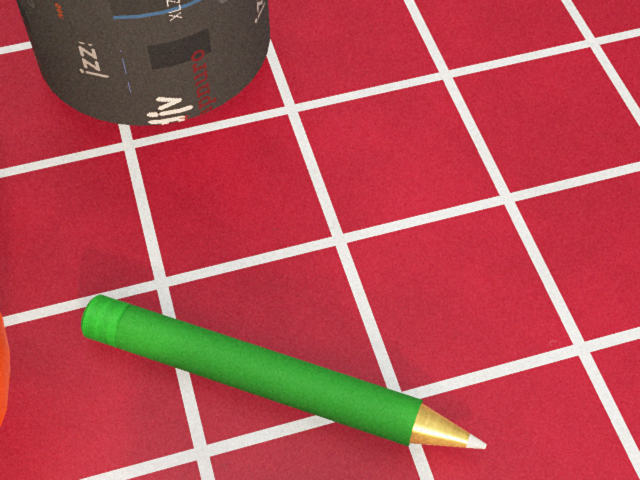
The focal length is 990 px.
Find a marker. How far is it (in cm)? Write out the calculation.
Pixel: (271, 375)
Edges: (84, 312), (485, 446)
Apparent size = sqrt((485 - 84)^2 + (446 - 312)^2) = 423 px
Real size: about 10.7 cm
Depth = focal length * real size / apparent size = 990 * 10.7 / 423 = 25.0 cm
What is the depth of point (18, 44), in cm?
32.5
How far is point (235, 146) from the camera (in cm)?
30.0
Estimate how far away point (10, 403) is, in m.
0.25
